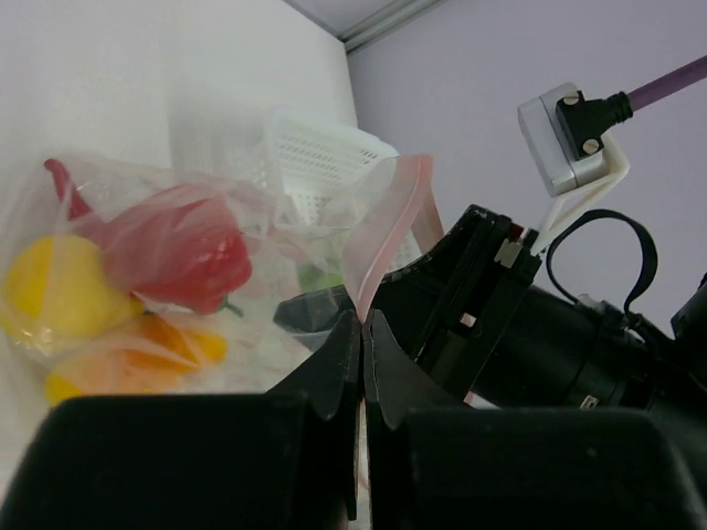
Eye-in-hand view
Query: Depth to the pink zip strip located at <389, 226>, please.
a: 6.4 in
b: 11.8 in
Result: a
Query: Depth to pixel <597, 274>, please.
a: 36.8 in
b: 22.2 in
c: 60.7 in
d: 13.5 in
Result: b
Query: Depth to pixel <589, 67>, please.
a: 11.9 in
b: 42.3 in
c: 79.8 in
d: 22.4 in
Result: d
Query: Depth to pixel <478, 45>, please.
a: 25.7 in
b: 4.7 in
c: 8.3 in
d: 14.6 in
Result: a
Query: Depth to pixel <339, 101>, please.
a: 60.0 in
b: 5.7 in
c: 12.4 in
d: 27.3 in
Result: d
